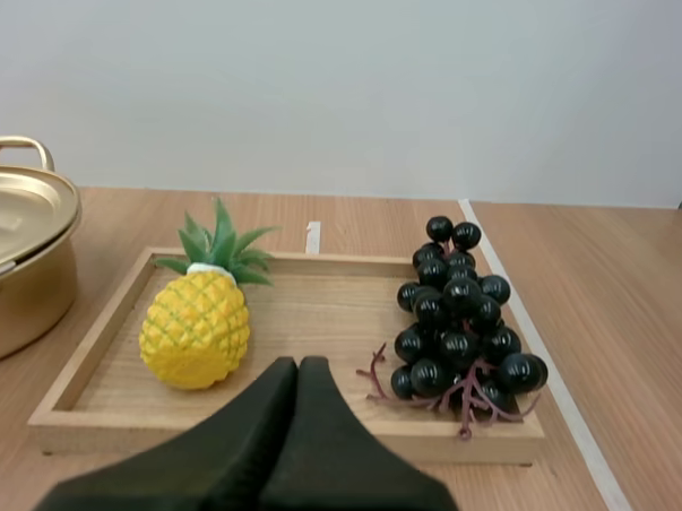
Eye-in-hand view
### Compute the depth of the spot at (646,481) in camera coordinates.
a: 468 mm
b: 227 mm
b

### Any idea how far the spot at (198,35) is from the wooden tray at (313,310)?
a: 275 mm
b: 571 mm
a

### Straight-line distance, the spot at (230,284) to the spot at (551,111)?
a: 368 mm
b: 689 mm
a

### What's the camera's distance to the wooden tray at (313,310)?
a: 315 mm
b: 645 mm
c: 154 mm
a

### Compute the depth of the spot at (198,35) in camera coordinates.
a: 859 mm
b: 397 mm
b

### Give me the depth of the spot at (230,284).
a: 256 mm
b: 38 mm
c: 71 mm
d: 135 mm
a

### Check whether the distance from the camera to the spot at (184,300) is below 500 mm.
a: No
b: Yes
b

### Give me the depth of the spot at (551,111).
a: 201 mm
b: 436 mm
b

